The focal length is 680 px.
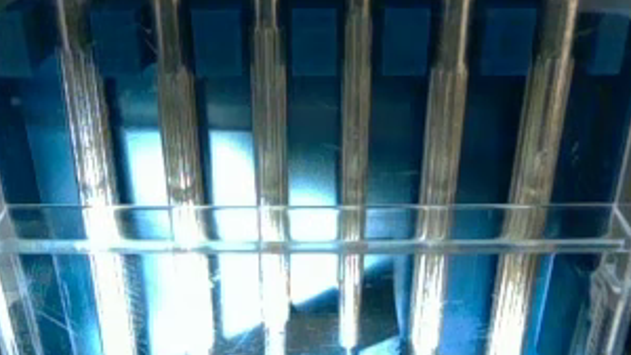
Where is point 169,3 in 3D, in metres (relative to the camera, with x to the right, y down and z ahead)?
(-0.013, -0.015, 0.059)

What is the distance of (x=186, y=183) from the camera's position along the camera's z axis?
66 mm

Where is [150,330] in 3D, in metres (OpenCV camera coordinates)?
(-0.017, 0.016, 0.072)

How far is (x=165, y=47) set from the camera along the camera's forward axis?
0.197ft

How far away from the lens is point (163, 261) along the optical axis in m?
0.069

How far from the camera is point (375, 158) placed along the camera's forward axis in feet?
0.209

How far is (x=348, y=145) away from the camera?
63 millimetres

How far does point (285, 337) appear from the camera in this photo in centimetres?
7.2

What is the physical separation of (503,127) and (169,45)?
0.031 metres

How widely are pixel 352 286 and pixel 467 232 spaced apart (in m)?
0.013

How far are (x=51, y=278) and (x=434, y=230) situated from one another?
38mm

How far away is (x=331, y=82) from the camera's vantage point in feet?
0.200

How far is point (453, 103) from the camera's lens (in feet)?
0.201

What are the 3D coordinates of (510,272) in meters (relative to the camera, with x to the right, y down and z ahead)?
(0.019, 0.009, 0.068)

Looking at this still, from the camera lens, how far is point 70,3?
0.058 metres

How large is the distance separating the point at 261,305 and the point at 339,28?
29 millimetres

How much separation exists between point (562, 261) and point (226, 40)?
38mm
